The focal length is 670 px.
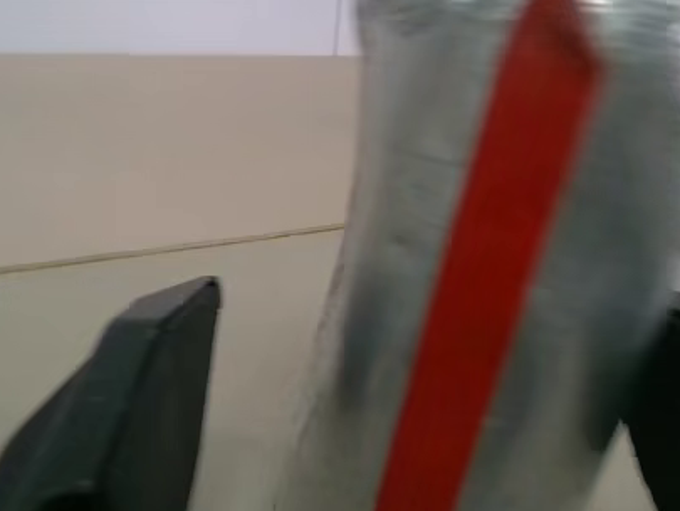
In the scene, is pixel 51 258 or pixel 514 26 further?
pixel 51 258

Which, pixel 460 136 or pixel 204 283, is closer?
pixel 460 136

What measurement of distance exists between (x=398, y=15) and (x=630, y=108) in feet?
0.081

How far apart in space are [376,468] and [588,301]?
0.102 feet

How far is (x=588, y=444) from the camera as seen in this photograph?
0.255 feet

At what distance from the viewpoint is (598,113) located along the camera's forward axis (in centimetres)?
6.2

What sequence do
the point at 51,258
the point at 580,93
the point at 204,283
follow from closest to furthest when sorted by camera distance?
the point at 580,93, the point at 204,283, the point at 51,258

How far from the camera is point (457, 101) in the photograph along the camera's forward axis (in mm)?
65

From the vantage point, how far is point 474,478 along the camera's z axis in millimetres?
76

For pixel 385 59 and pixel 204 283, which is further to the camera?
pixel 204 283

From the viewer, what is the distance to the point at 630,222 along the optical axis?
6.6 cm

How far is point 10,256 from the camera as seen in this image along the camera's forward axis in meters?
0.202

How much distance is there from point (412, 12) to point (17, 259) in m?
0.172

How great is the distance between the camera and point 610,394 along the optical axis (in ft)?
0.246

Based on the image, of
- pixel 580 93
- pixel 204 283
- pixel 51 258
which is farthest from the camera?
pixel 51 258

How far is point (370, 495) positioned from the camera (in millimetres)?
80

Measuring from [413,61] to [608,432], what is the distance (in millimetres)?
50

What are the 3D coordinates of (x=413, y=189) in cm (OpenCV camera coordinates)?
(0.8, -0.7, 6.8)

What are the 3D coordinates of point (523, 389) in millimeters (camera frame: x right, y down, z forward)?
(20, 14, 71)

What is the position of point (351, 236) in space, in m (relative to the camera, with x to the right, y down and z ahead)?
(0.001, -0.002, 0.078)

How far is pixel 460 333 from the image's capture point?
68 mm
